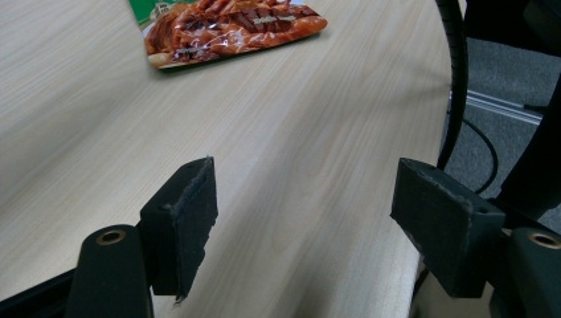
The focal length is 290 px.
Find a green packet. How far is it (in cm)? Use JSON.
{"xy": [197, 31], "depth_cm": 25.1}
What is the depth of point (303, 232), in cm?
15.8
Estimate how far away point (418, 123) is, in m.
0.207
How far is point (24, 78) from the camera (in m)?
0.230
